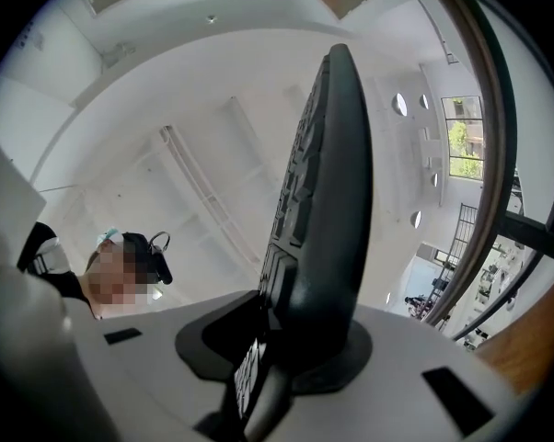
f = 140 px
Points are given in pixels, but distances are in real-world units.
<question>distance from point [212, 171] to point [236, 173]?</question>
<answer>approx. 0.41 m</answer>
<question>Which would the camera see as farther away: point [238, 211] or point [212, 171]?</question>
<answer>point [238, 211]</answer>
<question>Give me the range from the camera to point [236, 173].</question>
<answer>approx. 2.25 m</answer>
<question>How far off is point [230, 257] from whoever took this picture?</question>
<answer>approx. 2.50 m</answer>
<question>How far away does point [167, 209] sit from the point where this was shot?</question>
<answer>approx. 1.88 m</answer>
<question>When you look at this photo, can you tell me which of the two, point [248, 170] or point [230, 289], is positioned farther away from the camera that took it?</question>
<answer>point [230, 289]</answer>
